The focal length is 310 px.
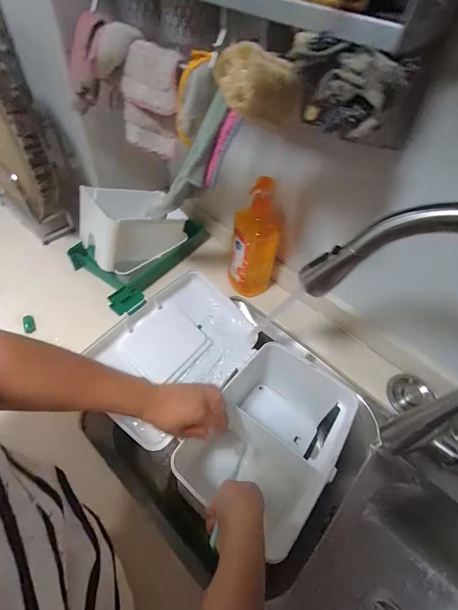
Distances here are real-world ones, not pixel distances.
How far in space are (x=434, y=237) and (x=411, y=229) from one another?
0.824 ft

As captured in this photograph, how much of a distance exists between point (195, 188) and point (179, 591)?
52.6 centimetres

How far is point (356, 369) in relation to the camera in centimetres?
64.8

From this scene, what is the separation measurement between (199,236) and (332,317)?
37.2cm

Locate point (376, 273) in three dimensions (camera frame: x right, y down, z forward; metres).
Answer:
(0.272, -0.057, 0.568)

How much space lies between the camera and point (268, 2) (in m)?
0.32

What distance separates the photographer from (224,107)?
36.6 centimetres

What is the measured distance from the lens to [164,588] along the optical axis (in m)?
0.38

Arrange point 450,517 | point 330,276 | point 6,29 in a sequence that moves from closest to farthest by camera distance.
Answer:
point 330,276, point 450,517, point 6,29

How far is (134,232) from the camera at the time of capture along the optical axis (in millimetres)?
614

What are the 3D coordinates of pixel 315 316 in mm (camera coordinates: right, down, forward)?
(184, 23, 652)

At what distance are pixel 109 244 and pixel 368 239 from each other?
0.49 meters

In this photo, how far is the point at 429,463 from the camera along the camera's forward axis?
1.777 feet

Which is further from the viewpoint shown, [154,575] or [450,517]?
[450,517]

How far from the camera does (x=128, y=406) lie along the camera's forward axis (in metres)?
0.39

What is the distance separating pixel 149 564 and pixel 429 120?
0.66 m

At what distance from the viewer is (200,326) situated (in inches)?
23.95

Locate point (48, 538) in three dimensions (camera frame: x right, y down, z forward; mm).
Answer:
(-122, 158, 209)

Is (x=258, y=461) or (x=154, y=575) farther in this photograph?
(x=258, y=461)

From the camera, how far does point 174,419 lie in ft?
1.37

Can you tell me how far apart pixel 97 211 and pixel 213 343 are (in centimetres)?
33.6

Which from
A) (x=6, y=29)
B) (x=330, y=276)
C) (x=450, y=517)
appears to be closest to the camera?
(x=330, y=276)
